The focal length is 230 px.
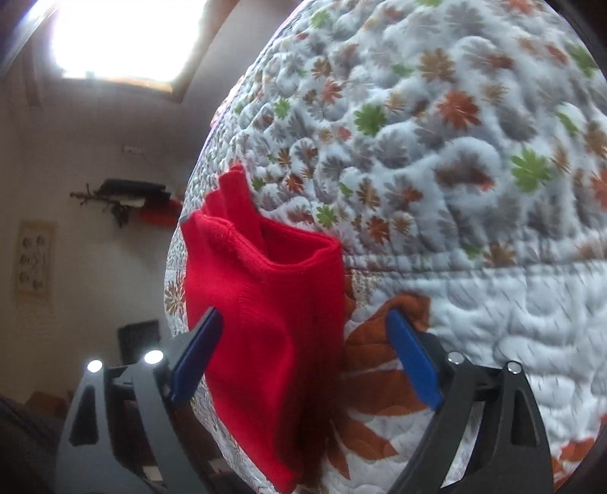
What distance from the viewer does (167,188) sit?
6.945 feet

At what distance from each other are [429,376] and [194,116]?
2.442m

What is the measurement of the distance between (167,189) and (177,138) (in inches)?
21.75

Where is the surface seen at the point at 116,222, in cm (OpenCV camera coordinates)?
(-189.5, -25.9, 174.2)

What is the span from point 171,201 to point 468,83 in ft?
7.873

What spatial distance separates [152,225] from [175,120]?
109.8 centimetres

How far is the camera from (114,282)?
1679 mm

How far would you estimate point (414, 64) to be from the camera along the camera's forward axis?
7.4cm

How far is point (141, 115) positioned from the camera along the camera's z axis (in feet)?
4.893

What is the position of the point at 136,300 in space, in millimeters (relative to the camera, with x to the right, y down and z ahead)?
(-1677, 512, 1819)

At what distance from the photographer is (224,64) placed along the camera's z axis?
130.4 centimetres

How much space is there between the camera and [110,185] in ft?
4.596

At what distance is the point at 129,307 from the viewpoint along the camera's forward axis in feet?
5.756

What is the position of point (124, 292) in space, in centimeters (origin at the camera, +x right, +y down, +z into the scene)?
(-178.6, 43.7, 174.2)

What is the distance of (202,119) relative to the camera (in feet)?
6.147

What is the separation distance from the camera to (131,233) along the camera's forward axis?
1.860m
